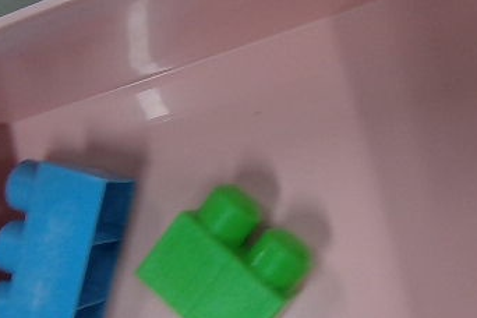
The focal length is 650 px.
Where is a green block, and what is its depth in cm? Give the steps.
Pixel: (228, 286)
Opposite edges: (174, 222), (278, 313)
Apparent span = √((278 - 174)² + (313 - 222)²) = 138 px
Real span ≈ 6.2 cm
Distance from the camera = focal length · real span / apparent span = 650 · 6.2 / 138 = 29.2 cm
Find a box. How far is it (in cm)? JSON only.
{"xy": [426, 59], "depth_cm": 30.0}
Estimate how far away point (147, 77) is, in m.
0.335
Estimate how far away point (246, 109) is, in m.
0.322
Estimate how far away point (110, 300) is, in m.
0.341
